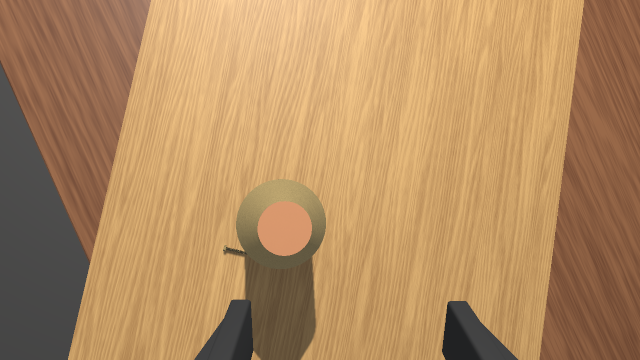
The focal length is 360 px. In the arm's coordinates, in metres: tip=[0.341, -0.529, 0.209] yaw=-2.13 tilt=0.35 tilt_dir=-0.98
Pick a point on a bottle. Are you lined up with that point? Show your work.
Bottle: at (281, 224)
Spot straight below the gripper: (296, 246)
Offset right in the image: about -0.019 m
Offset up in the image: about 0.028 m
Image right, in the arm's axes = (cos(yaw), sin(yaw)) = (cos(-2.13), sin(-2.13)) = (-0.531, -0.848)
Image up, in the arm's axes = (-sin(yaw), cos(yaw)) = (0.848, -0.531)
Move = offset right * image right + offset up * image up = -0.019 * (-0.531, -0.848) + 0.028 * (0.848, -0.531) = (0.034, 0.001) m
Target = tip + move = (0.341, -0.529) + (0.034, 0.001) = (0.375, -0.528) m
Distance to move = sqrt(0.034^2 + 0.001^2) = 0.034 m
Lined up (within 0.02 m)? 0.034 >= 0.02, so no
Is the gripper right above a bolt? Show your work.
Bolt: at (239, 251)
Spot straight below the gripper: (296, 246)
Offset right in the image: about -0.050 m
Offset up in the image: about -0.003 m
Image right, in the arm's axes = (cos(yaw), sin(yaw)) = (cos(-2.13), sin(-2.13)) = (-0.531, -0.848)
Image up, in the arm's axes = (-sin(yaw), cos(yaw)) = (0.848, -0.531)
Move = offset right * image right + offset up * image up = -0.050 * (-0.531, -0.848) + (-0.003) * (0.848, -0.531) = (0.024, 0.044) m
Target = tip + move = (0.341, -0.529) + (0.024, 0.044) = (0.365, -0.485) m
Distance to move = sqrt(0.024^2 + 0.044^2) = 0.050 m
Lined up (within 0.02 m)? 0.050 >= 0.02, so no
